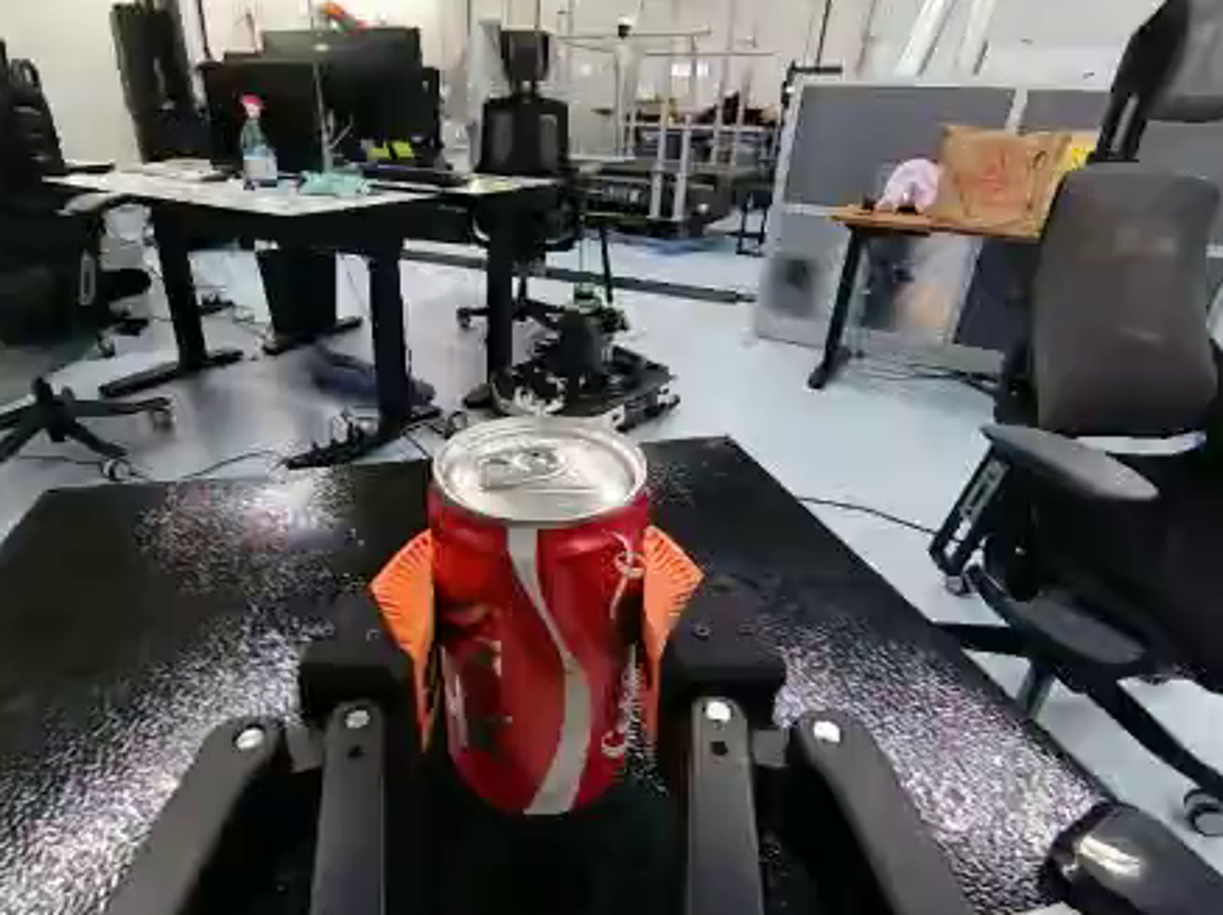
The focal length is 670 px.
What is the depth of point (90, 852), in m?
0.210
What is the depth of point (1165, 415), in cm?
113.7
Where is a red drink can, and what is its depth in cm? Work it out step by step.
Pixel: (547, 712)
Opposite edges: (538, 418), (538, 812)
Size in the image = 812 - 418 = 394 px
True size ~ 11.1 cm
Depth = focal length * true size / size in the image = 670 * 11.1 / 394 = 18.9 cm
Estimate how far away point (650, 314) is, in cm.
384.3
